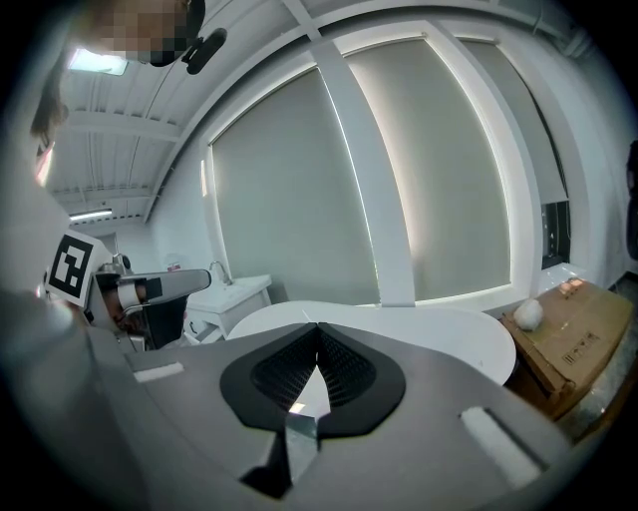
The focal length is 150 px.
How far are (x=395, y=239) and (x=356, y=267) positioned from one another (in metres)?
0.353

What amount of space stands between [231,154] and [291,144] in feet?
2.452

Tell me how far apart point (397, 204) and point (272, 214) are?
926mm

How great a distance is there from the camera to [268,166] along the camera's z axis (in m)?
1.131

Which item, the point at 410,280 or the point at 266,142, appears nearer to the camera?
the point at 410,280

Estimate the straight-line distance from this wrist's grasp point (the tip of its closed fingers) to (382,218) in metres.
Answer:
0.775

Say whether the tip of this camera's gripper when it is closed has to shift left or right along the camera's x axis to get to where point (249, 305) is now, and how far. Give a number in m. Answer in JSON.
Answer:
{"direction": "left", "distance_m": 0.472}

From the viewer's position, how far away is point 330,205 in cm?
100.5

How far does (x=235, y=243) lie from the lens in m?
1.427

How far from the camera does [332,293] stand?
1.119m

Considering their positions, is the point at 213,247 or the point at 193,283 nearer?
the point at 193,283

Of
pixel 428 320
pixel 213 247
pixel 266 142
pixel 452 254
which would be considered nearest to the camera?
pixel 428 320

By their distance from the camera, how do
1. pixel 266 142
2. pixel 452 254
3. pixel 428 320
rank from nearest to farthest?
1. pixel 428 320
2. pixel 452 254
3. pixel 266 142

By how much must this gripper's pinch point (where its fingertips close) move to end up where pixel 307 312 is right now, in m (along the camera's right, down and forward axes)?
(-0.070, 0.342, 0.812)

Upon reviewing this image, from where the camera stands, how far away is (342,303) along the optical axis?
1.103 meters

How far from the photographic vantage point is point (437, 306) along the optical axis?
0.776 m

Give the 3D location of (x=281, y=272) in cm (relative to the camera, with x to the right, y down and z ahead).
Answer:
(-32.6, 18.9, 126.3)

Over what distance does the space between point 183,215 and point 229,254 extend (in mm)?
1056

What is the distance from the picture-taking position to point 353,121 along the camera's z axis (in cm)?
71.0

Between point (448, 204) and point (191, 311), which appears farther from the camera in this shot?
point (191, 311)

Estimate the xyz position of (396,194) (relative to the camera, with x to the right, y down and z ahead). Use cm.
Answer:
(39.8, -29.5, 70.9)

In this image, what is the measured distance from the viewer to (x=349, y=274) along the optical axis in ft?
3.426

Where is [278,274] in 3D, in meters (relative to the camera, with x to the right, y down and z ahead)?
(-0.357, 0.210, 1.279)

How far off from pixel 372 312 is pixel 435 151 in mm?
1054

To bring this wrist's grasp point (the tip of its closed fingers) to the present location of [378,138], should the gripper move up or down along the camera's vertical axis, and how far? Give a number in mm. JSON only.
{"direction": "up", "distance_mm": 668}

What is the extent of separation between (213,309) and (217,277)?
0.708 m

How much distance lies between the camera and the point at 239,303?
868 millimetres
